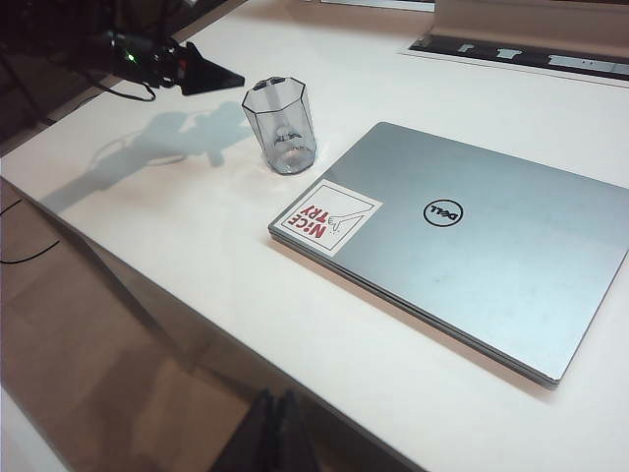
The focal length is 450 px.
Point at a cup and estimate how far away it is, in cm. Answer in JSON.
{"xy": [276, 107], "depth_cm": 57.8}
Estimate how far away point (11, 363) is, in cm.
151.7
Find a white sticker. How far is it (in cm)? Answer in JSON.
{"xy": [324, 220], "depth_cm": 50.1}
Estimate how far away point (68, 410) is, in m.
1.35
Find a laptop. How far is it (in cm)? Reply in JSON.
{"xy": [501, 248], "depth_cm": 42.6}
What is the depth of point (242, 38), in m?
0.95
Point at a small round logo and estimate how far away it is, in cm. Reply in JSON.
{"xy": [442, 213], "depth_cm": 47.1}
